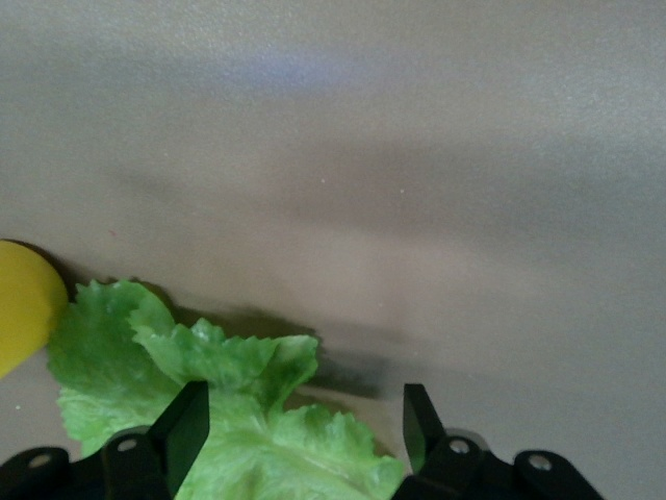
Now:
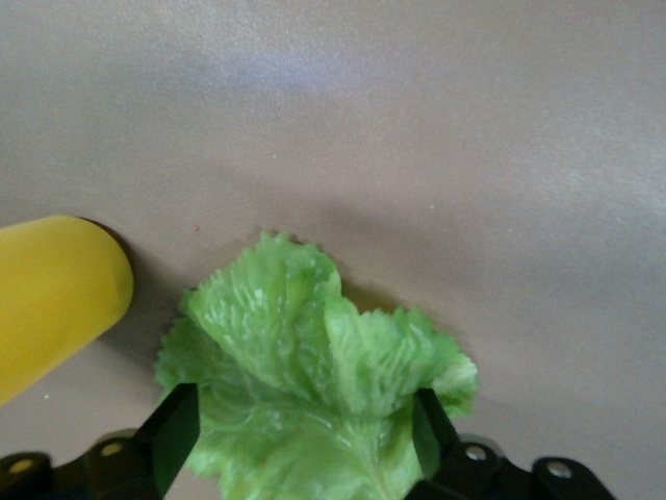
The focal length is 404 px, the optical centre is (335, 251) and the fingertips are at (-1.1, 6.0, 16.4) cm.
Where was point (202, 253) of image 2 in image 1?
[122, 254]
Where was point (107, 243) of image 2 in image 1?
[30, 260]
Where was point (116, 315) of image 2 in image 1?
[51, 323]
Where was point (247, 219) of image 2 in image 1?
[157, 218]
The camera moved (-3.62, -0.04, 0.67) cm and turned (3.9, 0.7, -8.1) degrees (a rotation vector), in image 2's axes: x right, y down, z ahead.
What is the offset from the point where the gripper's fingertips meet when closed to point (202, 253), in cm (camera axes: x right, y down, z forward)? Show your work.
In image 1: (122, 254)
Lens distortion: small
With the camera's turn undone = (122, 254) rotated by (-3.9, -0.7, 8.1) degrees = (115, 251)
Parallax in x = 115 - 202 = -87 px
Pixels from centre = 115 - 335 = -220 px
Depth = (focal length * move right - pixels from centre * move ahead) / parallax = (404 * (-3.62) - (-220) * 0.67) / (-87) = (-1462.48 - (-147.4)) / (-87) = -1315.08 / (-87) = 15.1 cm
Right of the camera = (x - centre x) * depth / focal length = (202 - 335) * 15.1 / 404 = -5.0 cm
Down from the camera = (y - centre y) * depth / focal length = (253 - 251) * 15.1 / 404 = 0.1 cm
From the fingertips = (right, down, depth) - fingertips = (-5.0, 0.1, 15.1) - (-1.1, 6.0, 16.4) = (-3.9, -5.9, -1.3) cm
Between the fingers? no
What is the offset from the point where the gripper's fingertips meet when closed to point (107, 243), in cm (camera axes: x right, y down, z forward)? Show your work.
In image 1: (30, 260)
Lens distortion: small
With the camera's turn undone = (30, 260) rotated by (-3.9, -0.7, 8.1) degrees = (22, 244)
Parallax in x = 22 - 107 = -85 px
Pixels from centre = 22 - 335 = -313 px
Depth = (focal length * move right - pixels from centre * move ahead) / parallax = (404 * (-3.62) - (-313) * 0.67) / (-85) = (-1462.48 - (-209.71)) / (-85) = -1252.77 / (-85) = 14.7 cm
Right of the camera = (x - centre x) * depth / focal length = (107 - 335) * 14.7 / 404 = -8.3 cm
Down from the camera = (y - centre y) * depth / focal length = (243 - 251) * 14.7 / 404 = -0.3 cm
From the fingertips = (right, down, depth) - fingertips = (-8.3, -0.3, 14.7) - (-1.1, 6.0, 16.4) = (-7.2, -6.3, -1.7) cm
Between the fingers? no
